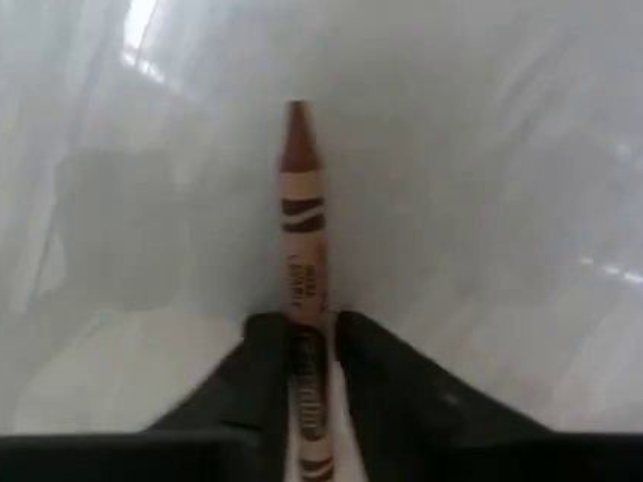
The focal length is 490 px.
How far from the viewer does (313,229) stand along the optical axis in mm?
89

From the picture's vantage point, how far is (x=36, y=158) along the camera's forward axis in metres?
0.08

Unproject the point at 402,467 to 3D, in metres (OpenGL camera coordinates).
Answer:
(0.011, -0.032, -0.069)

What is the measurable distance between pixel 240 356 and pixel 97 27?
0.06 meters

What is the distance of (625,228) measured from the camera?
0.10 metres

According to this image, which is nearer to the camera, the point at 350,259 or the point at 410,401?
the point at 410,401

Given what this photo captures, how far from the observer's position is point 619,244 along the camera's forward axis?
0.10 meters

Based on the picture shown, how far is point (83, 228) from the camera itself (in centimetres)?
8.9

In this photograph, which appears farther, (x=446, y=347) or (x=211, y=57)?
(x=446, y=347)

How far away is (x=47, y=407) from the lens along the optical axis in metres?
0.10

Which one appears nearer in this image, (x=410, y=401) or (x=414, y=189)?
(x=410, y=401)

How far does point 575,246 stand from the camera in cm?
9.6

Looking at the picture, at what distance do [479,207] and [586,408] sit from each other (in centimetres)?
5.3

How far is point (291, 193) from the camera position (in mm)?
87

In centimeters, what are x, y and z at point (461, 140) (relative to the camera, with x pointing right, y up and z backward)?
(2.4, 1.7, -8.8)

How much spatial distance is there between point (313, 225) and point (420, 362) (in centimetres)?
3.0

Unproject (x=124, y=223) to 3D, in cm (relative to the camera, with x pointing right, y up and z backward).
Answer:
(-3.7, 0.3, -8.9)

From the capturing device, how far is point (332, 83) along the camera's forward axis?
0.08 m

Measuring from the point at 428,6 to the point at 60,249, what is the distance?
7.8 cm
